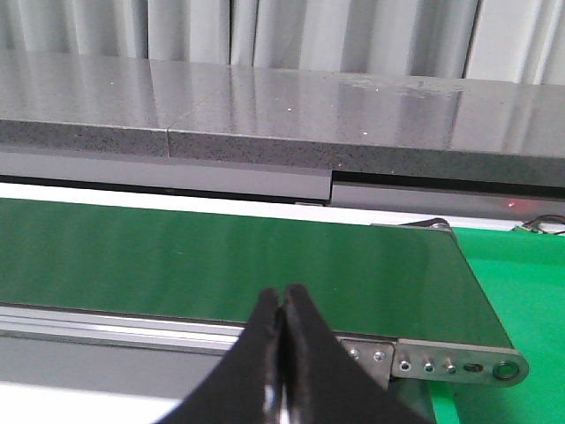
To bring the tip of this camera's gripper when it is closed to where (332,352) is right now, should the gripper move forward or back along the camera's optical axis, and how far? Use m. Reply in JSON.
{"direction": "back", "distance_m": 0.036}

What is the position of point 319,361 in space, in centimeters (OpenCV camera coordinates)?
(0.7, 2.8, 7.7)

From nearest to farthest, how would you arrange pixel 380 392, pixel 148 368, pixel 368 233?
1. pixel 380 392
2. pixel 148 368
3. pixel 368 233

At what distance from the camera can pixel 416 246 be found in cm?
38.1

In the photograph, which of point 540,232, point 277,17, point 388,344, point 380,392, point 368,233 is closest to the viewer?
point 380,392

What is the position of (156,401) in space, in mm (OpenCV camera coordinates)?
(-88, 142, 313)

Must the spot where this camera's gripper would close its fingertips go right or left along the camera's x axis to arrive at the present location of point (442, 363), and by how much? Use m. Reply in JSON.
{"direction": "right", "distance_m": 0.099}

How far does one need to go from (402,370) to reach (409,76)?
92.1 centimetres

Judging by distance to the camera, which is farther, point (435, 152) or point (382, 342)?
point (435, 152)

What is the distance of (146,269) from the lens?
0.332m

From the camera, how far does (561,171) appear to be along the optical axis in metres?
0.549

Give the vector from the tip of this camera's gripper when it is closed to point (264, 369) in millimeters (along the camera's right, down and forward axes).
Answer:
(-6, -3, -41)

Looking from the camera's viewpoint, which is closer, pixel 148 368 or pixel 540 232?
pixel 148 368

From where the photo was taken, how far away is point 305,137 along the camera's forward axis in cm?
57.3

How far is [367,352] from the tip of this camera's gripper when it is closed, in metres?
0.182

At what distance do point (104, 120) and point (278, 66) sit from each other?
2.026ft

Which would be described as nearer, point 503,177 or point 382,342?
point 382,342

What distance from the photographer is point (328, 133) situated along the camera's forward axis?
59.4 cm

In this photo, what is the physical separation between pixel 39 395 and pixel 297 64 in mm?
967

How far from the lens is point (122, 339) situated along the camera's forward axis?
0.293 m

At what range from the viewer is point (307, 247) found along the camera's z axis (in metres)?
0.371

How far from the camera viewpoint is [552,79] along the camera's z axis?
107.7cm

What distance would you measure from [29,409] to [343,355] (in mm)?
311

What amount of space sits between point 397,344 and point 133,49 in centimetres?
106.2

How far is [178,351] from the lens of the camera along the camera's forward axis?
31.0 centimetres

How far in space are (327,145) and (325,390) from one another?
1.663 feet

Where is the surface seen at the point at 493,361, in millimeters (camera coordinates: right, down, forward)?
(133, 99, 272)
